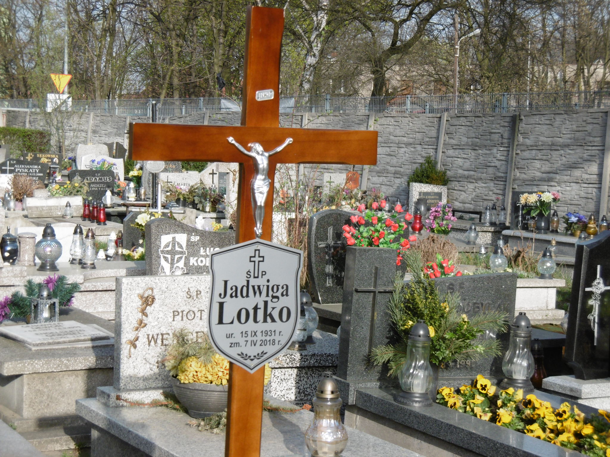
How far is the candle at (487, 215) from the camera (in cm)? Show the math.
Endpoints: (487, 204), (488, 225)
Actual size ≈ 29.4 cm
Size in the image = √((488 − 487)² + (225 − 204)²) = 21 px
Focal length ≈ 1580 px
Distance from the camera = focal length × actual size ÷ size in the image = 1580 × 29.4 ÷ 21 = 2212.0 cm
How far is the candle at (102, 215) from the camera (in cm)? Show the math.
Endpoints: (102, 205), (101, 225)
Actual size ≈ 23.3 cm
Size in the image = √((102 − 101)² + (225 − 205)²) = 20 px
Distance from the camera = focal length × actual size ÷ size in the image = 1580 × 23.3 ÷ 20 = 1840.7 cm
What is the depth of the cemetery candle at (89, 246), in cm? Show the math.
Endpoints: (89, 227), (89, 269)
Actual size ≈ 30.1 cm
Size in the image = 269 − 227 = 42 px
Distance from the camera = focal length × actual size ÷ size in the image = 1580 × 30.1 ÷ 42 = 1132.3 cm
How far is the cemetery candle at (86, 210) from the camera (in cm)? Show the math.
Endpoints: (87, 199), (85, 221)
Actual size ≈ 21.1 cm
Size in the image = √((87 − 85)² + (221 − 199)²) = 22 px
Distance from the camera = focal length × actual size ÷ size in the image = 1580 × 21.1 ÷ 22 = 1515.4 cm
